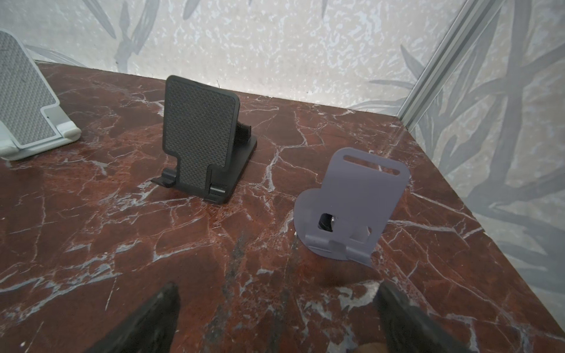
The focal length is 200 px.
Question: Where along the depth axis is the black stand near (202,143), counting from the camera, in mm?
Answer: Its depth is about 186mm.

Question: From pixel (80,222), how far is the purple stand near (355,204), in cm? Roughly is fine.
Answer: ~24cm

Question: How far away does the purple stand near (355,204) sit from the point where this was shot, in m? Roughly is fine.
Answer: 0.16m, roughly.

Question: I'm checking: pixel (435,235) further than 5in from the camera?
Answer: Yes.

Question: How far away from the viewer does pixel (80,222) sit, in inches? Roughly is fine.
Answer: Depth: 7in.

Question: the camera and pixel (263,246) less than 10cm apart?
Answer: No.

